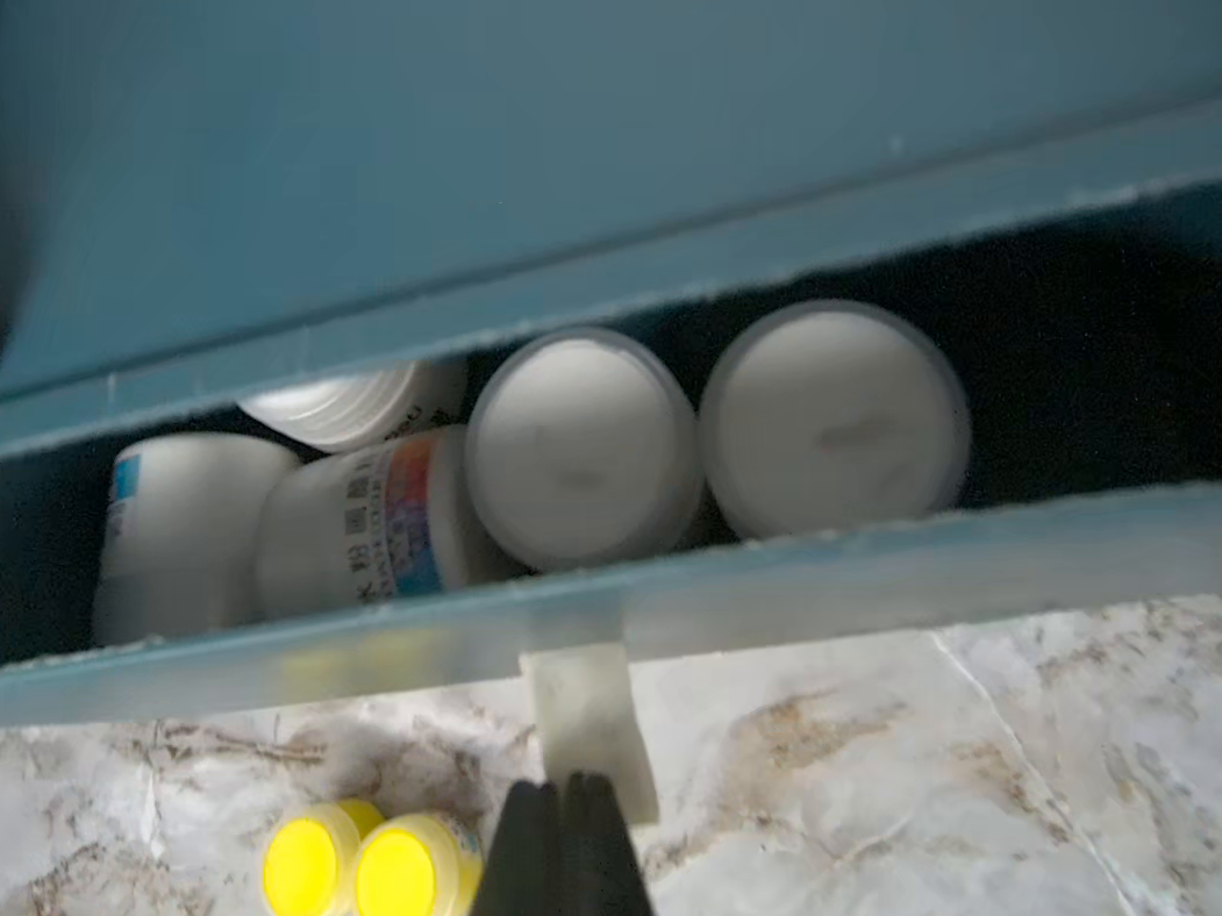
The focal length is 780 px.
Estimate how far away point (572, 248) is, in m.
0.081
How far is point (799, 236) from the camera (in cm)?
7.1
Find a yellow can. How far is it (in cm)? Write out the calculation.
Location: (313, 851)
Edges: (267, 843), (356, 874)
Span in the image = √((356 - 267)² + (874 - 843)²) = 94 px
Real span ≈ 3.3 cm
Depth = focal length × real span / span in the image = 780 × 3.3 / 94 = 27.4 cm
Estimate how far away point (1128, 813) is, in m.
0.226
